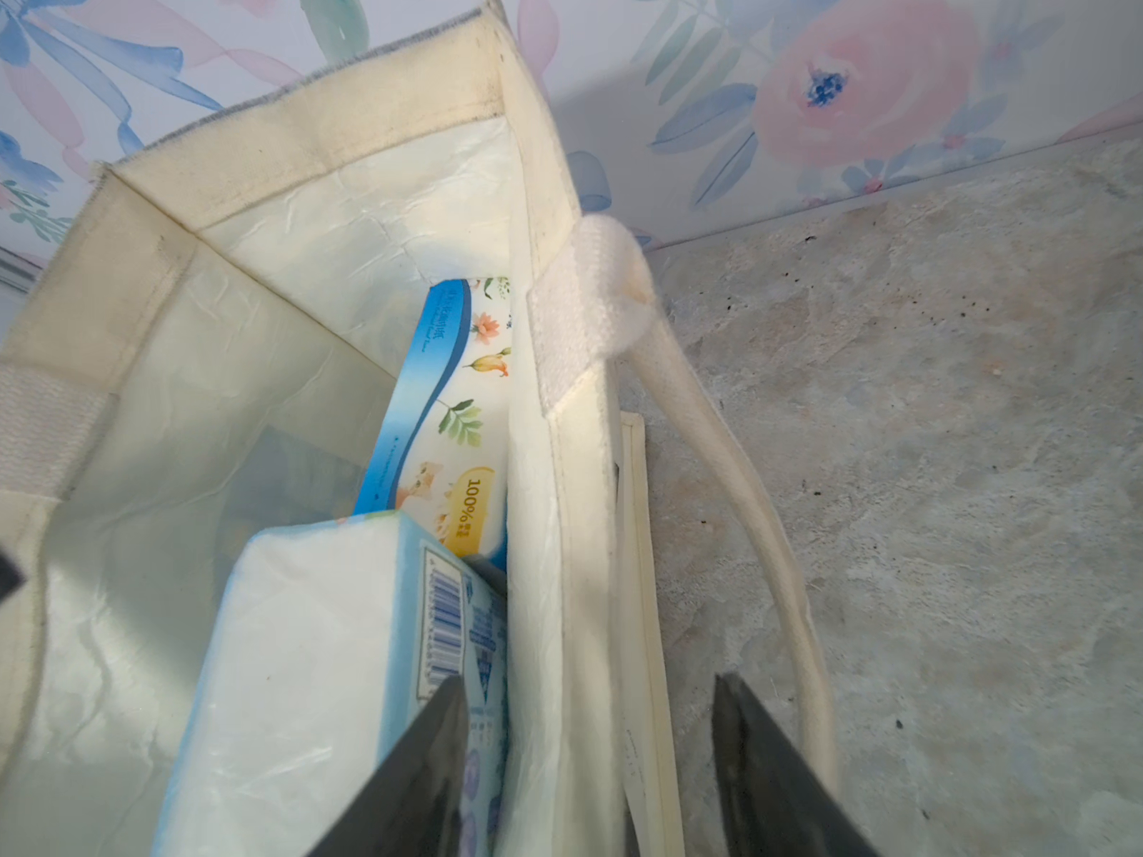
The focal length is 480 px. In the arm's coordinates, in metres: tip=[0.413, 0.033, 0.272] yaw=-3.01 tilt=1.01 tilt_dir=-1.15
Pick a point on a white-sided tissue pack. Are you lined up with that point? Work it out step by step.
White-sided tissue pack: pixel (356, 614)
Spot straight below the gripper: (604, 702)
Gap right in the picture ≈ -0.068 m
Gap up in the picture ≈ 0.018 m
Picture right, in the arm's axes = (cos(yaw), sin(yaw)) = (cos(-3.01), sin(-3.01)) = (-0.991, -0.131)
Picture up, in the arm's axes = (-sin(yaw), cos(yaw)) = (0.131, -0.991)
Move = gap right × picture right + gap up × picture up = -0.068 × (-0.991, -0.131) + 0.018 × (0.131, -0.991) = (0.070, -0.009) m
New position = tip + move = (0.413, 0.033) + (0.070, -0.009) = (0.483, 0.024) m
Distance to move = √(0.070² + (-0.009)²) = 0.071 m
Lined up (within 0.02 m)? 0.071 ≥ 0.02, so no
